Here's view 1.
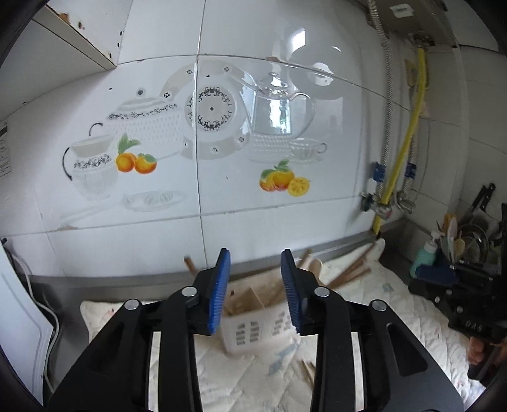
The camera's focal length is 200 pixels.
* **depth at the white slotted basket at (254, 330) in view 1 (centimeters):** 24.4
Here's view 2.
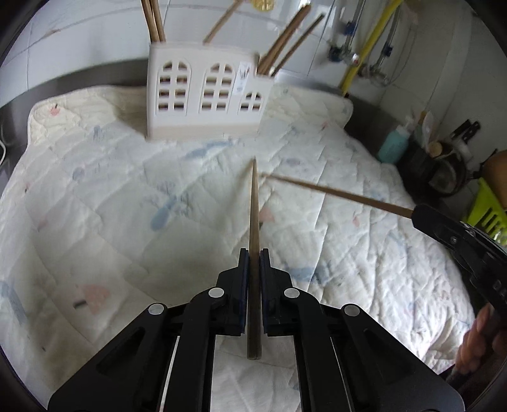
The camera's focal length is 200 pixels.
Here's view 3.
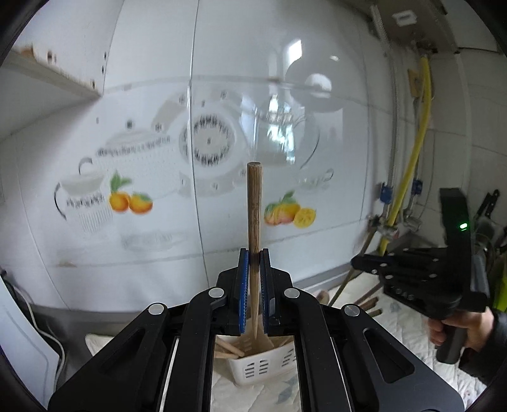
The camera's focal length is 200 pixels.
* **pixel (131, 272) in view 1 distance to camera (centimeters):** 29.2
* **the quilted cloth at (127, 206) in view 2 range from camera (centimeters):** 16.0
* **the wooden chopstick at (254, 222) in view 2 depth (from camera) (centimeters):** 15.0
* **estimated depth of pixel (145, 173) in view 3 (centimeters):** 21.9
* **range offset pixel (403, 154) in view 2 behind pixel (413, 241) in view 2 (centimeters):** 17.6
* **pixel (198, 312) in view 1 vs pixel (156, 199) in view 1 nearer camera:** pixel (198, 312) in view 1
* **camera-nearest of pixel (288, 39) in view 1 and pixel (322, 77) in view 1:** pixel (288, 39) in view 1
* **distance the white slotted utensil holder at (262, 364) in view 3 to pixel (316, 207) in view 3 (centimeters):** 27.0
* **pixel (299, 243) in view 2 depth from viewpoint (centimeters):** 18.4
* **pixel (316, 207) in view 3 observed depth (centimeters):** 32.7
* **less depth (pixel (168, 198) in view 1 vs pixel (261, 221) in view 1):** pixel (168, 198) in view 1
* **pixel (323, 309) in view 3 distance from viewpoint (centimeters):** 7.0
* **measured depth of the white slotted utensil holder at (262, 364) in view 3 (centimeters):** 21.1
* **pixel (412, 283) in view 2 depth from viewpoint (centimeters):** 17.8
